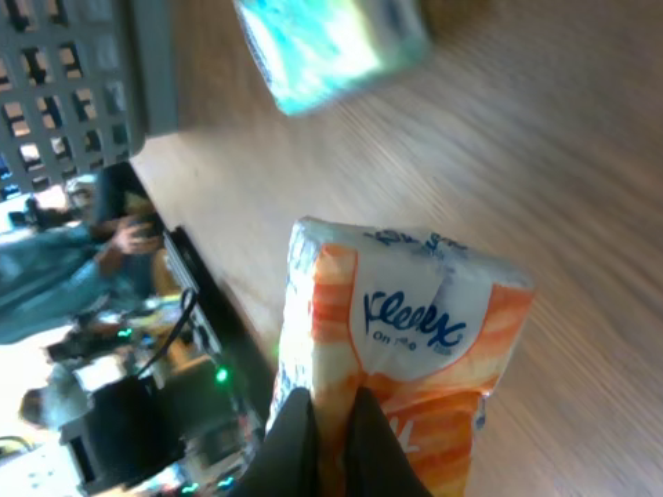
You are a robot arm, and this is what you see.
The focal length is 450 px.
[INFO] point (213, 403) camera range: 16.4 inches
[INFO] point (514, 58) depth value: 4.9 inches
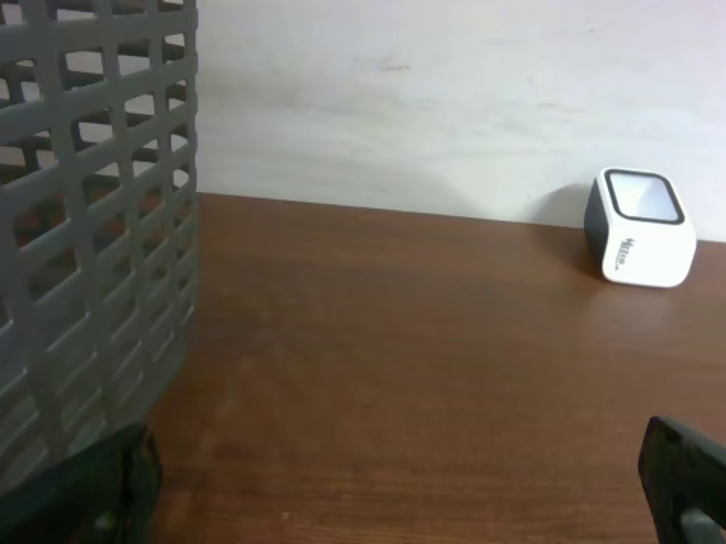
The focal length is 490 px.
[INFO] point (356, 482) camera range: 11.2 inches
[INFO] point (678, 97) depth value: 20.6 inches
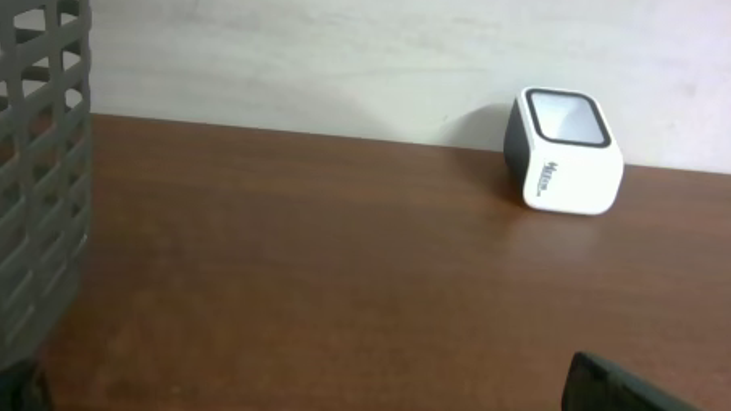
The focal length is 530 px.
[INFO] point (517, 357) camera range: 14.1 inches
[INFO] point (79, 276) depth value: 13.0 inches
